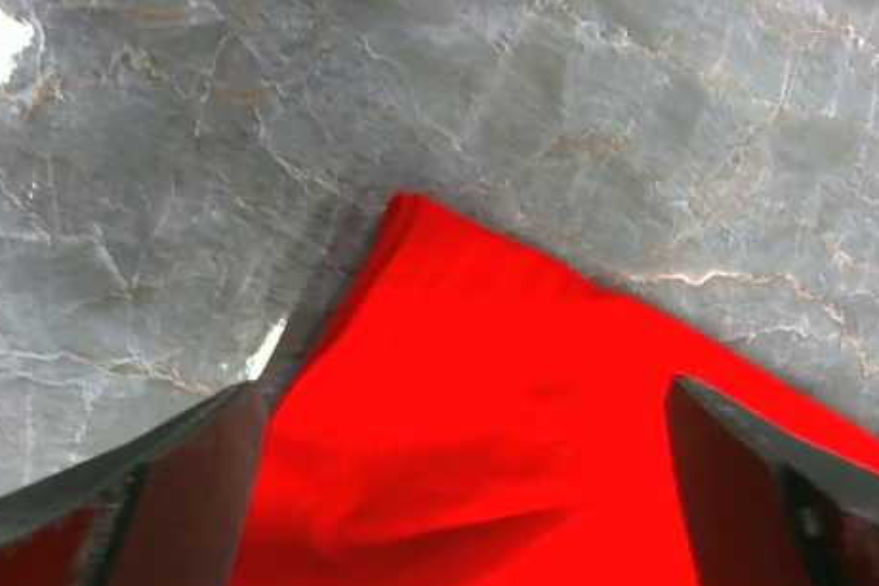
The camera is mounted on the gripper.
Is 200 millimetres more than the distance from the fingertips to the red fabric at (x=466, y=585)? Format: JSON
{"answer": true}
